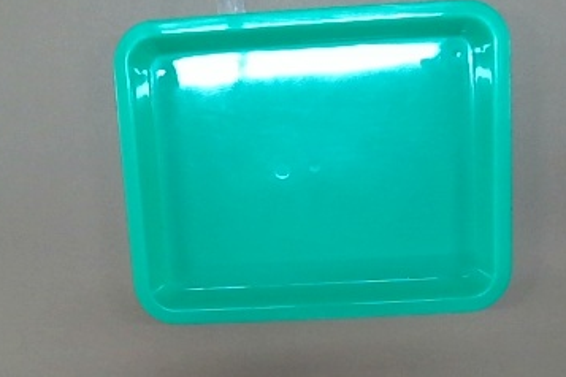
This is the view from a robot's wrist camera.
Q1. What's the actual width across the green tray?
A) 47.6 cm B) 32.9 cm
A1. B

